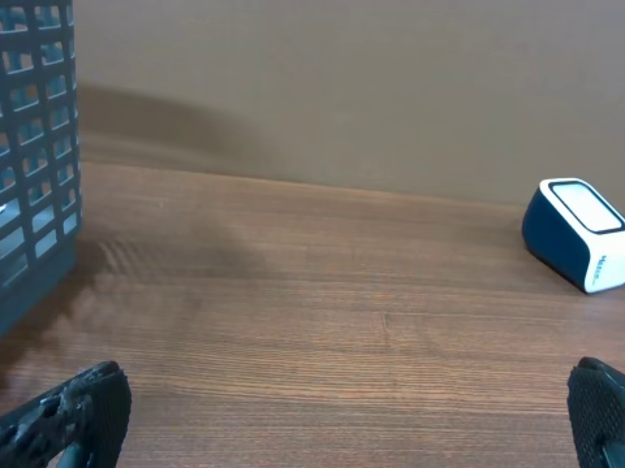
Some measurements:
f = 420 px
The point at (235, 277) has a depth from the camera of 418 mm.
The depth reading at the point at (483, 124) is 568 mm.
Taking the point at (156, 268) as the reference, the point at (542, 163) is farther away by 170 mm.
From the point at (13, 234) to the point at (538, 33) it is 581 mm.
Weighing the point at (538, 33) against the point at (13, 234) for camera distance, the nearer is the point at (13, 234).
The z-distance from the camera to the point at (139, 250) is 446 mm.
